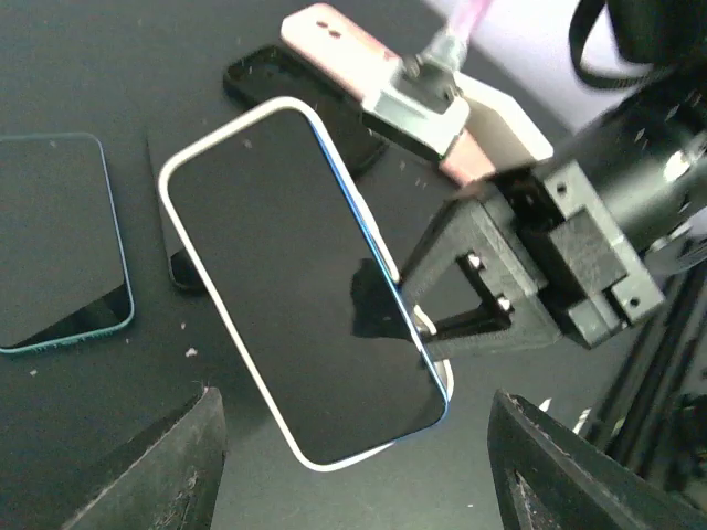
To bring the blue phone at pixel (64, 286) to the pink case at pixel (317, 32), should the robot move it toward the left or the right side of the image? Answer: Right
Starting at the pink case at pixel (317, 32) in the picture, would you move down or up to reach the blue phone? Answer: Down
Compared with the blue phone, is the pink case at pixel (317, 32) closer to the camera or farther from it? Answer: Farther
